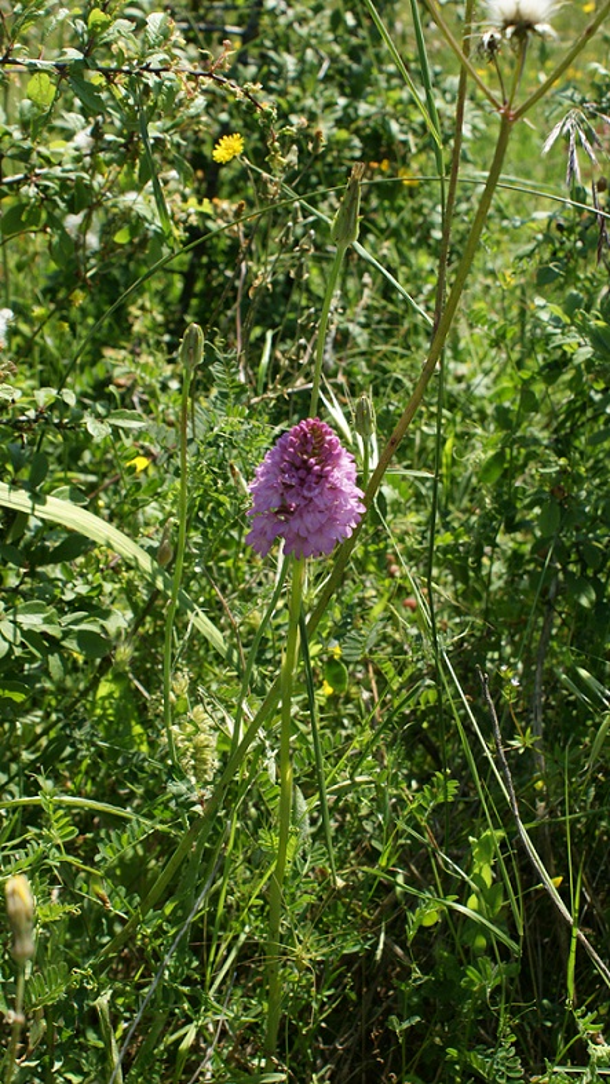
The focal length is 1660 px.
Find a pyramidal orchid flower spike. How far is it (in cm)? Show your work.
Location: (305, 493)
Edge pixels: (289, 553), (324, 422)
Apparent size = sqrt((324 - 289)^2 + (553 - 422)^2) = 136 px
Actual size: about 4.5 cm
Depth = focal length * actual size / apparent size = 1660 * 4.5 / 136 = 54.9 cm
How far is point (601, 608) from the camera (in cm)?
73.2
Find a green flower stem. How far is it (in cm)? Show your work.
Location: (342, 557)
Edge pixels: (114, 949), (507, 123)
Apparent size = sqrt((507 - 114)^2 + (949 - 123)^2) = 915 px
Actual size: about 31.2 cm
Depth = focal length * actual size / apparent size = 1660 * 31.2 / 915 = 56.6 cm
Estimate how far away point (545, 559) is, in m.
0.753
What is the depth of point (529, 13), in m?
0.505
